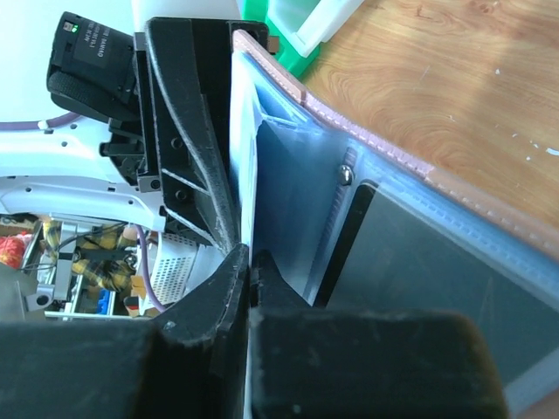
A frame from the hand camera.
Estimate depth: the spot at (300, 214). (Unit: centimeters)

approximately 13.8 centimeters

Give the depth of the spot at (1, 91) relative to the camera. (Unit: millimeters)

approximately 625 millimeters

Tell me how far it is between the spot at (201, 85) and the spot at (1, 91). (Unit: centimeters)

approximately 64.0 centimeters

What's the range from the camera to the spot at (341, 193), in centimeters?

approximately 12.1 centimeters

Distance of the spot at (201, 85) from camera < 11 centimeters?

nope

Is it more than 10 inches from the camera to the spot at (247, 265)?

nope

